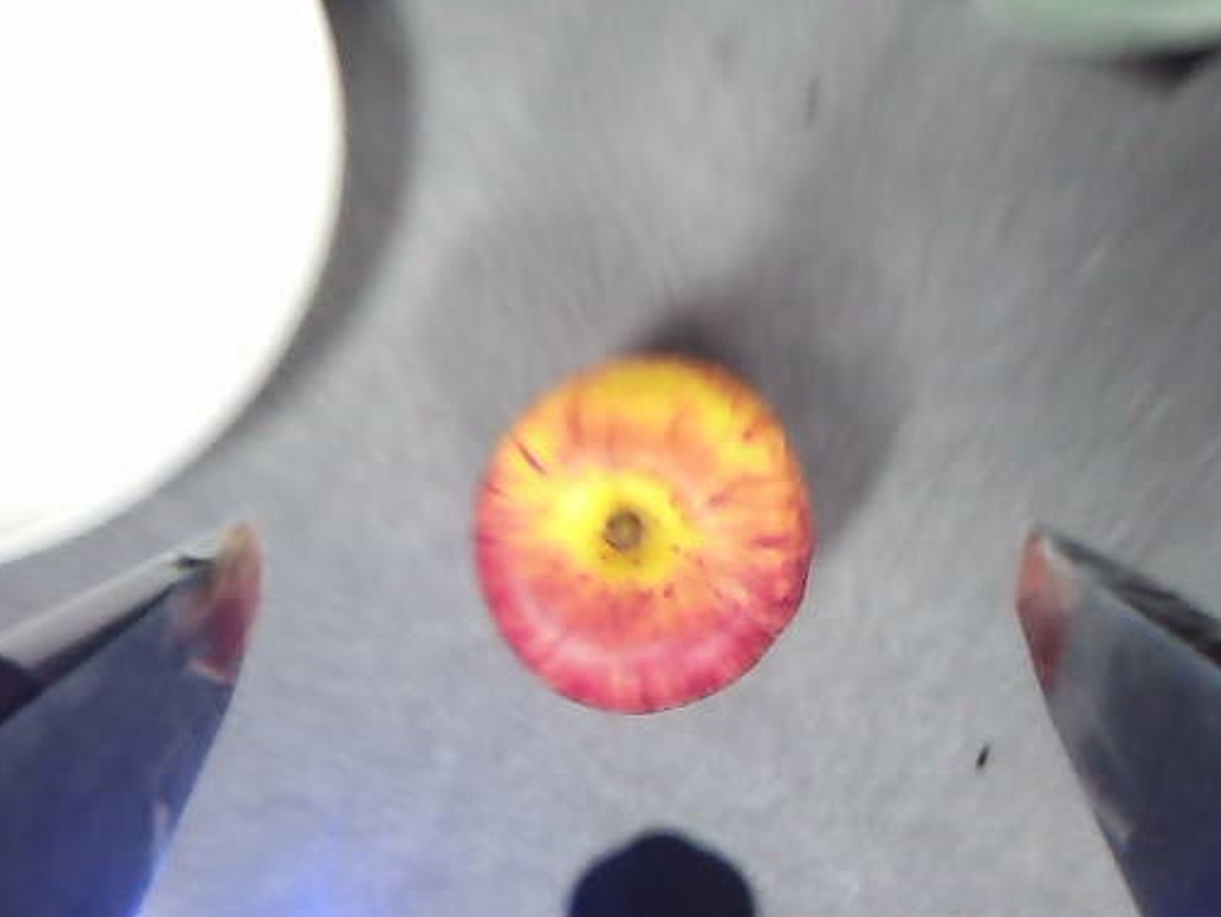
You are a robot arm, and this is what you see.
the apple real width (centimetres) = 6.6
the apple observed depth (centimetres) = 21.0
